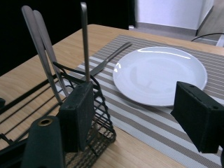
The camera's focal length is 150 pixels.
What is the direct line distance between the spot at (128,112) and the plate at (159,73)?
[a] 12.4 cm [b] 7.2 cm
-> a
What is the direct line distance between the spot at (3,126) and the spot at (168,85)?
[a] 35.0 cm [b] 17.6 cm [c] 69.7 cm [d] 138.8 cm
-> a
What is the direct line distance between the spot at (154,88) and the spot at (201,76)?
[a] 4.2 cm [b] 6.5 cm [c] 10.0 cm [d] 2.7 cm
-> c
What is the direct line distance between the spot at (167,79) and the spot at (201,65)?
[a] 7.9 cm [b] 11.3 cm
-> a
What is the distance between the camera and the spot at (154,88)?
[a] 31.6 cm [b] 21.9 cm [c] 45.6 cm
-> a
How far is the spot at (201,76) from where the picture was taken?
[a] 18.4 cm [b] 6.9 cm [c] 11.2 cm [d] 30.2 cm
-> d
